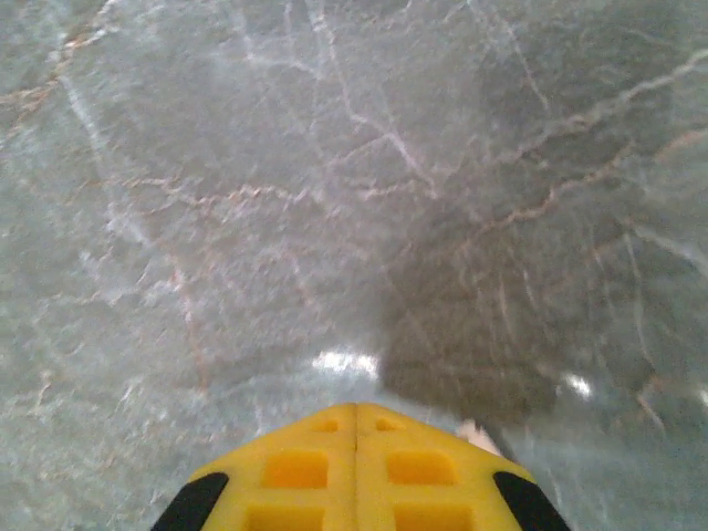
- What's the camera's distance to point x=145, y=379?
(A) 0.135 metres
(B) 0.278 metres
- (A) 0.135 metres
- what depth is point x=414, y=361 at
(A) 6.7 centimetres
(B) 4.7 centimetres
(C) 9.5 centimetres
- (C) 9.5 centimetres
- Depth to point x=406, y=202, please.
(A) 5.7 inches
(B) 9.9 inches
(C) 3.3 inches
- (C) 3.3 inches
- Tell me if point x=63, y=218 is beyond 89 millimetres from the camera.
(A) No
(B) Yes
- (B) Yes
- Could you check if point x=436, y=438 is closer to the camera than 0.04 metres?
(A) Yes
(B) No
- (B) No
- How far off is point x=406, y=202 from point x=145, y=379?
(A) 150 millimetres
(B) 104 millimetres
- (B) 104 millimetres
